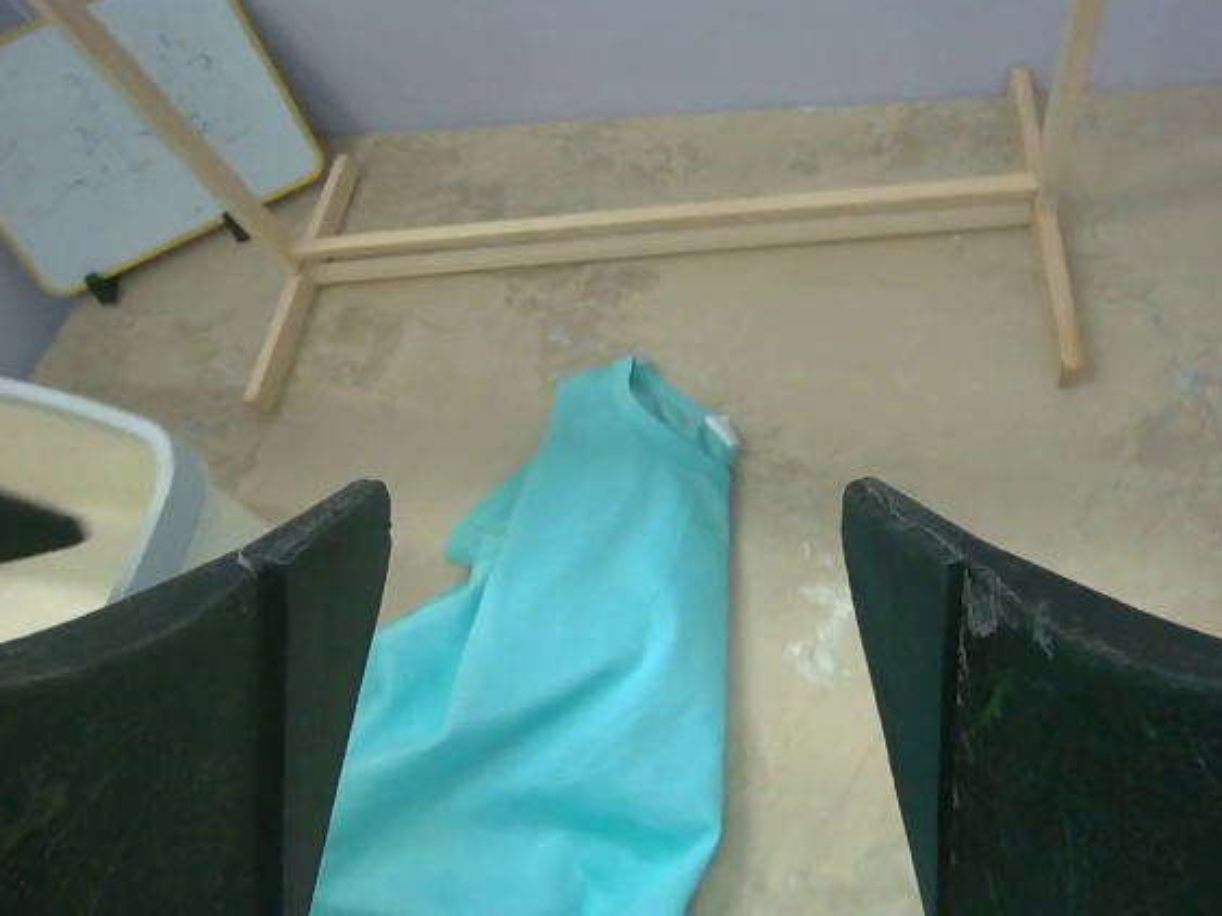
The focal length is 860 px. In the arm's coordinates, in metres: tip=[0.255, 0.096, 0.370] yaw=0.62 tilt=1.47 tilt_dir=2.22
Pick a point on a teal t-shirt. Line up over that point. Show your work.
Teal t-shirt: pixel (532, 769)
Where the gripper would land: (823, 800)
Offset right in the image ≈ -0.142 m
Offset up in the image ≈ 0.013 m
Image right, in the arm's axes = (cos(yaw), sin(yaw)) = (cos(0.62), sin(0.62)) = (0.814, 0.581)
Image up, in the arm's axes = (-sin(yaw), cos(yaw)) = (-0.581, 0.814)
Move = offset right × image right + offset up × image up = -0.142 × (0.814, 0.581) + 0.013 × (-0.581, 0.814) = (-0.123, -0.072) m
Target = tip + move = (0.255, 0.096) + (-0.123, -0.072) = (0.132, 0.024) m
Length of the move = √((-0.123)² + (-0.072)²) = 0.143 m
Already lined up (within 0.02 m)? 0.143 ≥ 0.02, so no
